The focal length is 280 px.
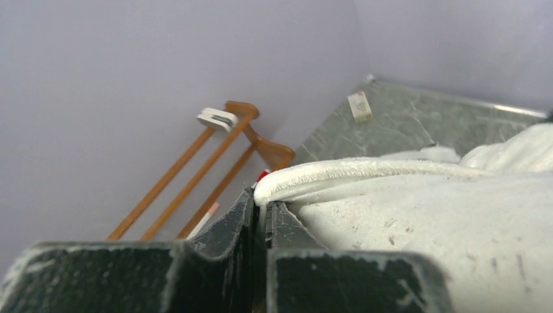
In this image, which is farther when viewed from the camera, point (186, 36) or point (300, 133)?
point (300, 133)

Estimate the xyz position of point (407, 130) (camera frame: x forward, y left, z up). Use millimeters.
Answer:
(786, -369, 77)

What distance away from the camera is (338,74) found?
3.016 feet

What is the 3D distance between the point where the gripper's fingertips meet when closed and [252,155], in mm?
628

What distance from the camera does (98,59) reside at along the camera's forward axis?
52.8 centimetres

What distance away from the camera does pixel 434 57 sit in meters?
0.79

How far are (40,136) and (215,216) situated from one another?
15.02 inches

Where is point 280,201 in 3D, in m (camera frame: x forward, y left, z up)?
(0.120, -0.002, -0.018)

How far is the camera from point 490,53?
67.7 centimetres

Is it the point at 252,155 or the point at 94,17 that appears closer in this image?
the point at 94,17

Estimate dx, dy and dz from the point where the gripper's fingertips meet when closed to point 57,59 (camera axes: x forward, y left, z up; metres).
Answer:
(0.345, 0.383, 0.193)

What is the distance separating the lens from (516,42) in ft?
2.05

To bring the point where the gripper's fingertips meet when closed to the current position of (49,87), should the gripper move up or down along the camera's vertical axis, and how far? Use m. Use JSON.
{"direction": "up", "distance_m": 0.146}

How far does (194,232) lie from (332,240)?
1.992ft

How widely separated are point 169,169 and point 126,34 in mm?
283

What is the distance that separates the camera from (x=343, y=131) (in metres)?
0.89

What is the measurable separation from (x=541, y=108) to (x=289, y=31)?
658 mm

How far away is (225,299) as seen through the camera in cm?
5.7

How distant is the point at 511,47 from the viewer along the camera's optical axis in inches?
25.08

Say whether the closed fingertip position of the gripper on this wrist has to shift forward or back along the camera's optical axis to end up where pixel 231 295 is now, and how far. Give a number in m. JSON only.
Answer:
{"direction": "back", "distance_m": 0.093}

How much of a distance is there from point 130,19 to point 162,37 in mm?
63

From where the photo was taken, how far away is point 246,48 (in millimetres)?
698

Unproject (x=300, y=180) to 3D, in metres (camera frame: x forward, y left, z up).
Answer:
(0.123, -0.011, -0.010)

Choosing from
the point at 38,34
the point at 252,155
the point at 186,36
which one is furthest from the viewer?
the point at 252,155

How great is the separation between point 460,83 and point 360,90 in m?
0.30

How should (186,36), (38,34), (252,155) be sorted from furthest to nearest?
1. (252,155)
2. (186,36)
3. (38,34)

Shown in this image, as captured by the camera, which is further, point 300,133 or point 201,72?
point 300,133
